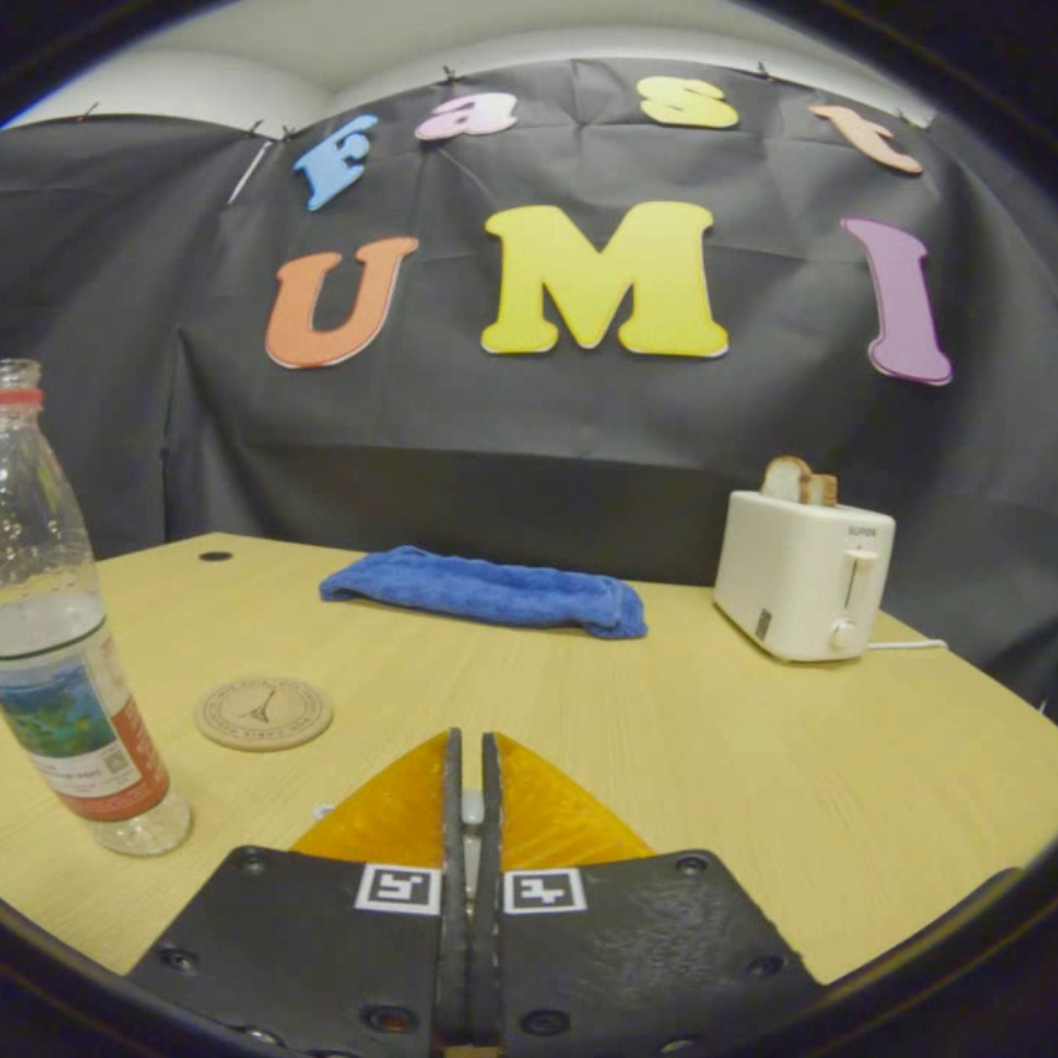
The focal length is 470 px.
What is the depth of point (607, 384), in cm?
58.5
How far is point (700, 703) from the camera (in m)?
0.303
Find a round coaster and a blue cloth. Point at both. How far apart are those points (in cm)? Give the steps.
Round coaster: pixel (263, 714), depth ≈ 25.5 cm
Blue cloth: pixel (531, 597), depth ≈ 49.5 cm
Offset across the image ≈ 19.9 cm
Depth offset = 49.5 − 25.5 = 24.0 cm
Distance = √(offset across the image² + depth offset²) = √(19.9² + 24.0²) = 31.2 cm
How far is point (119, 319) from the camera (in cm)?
72.9
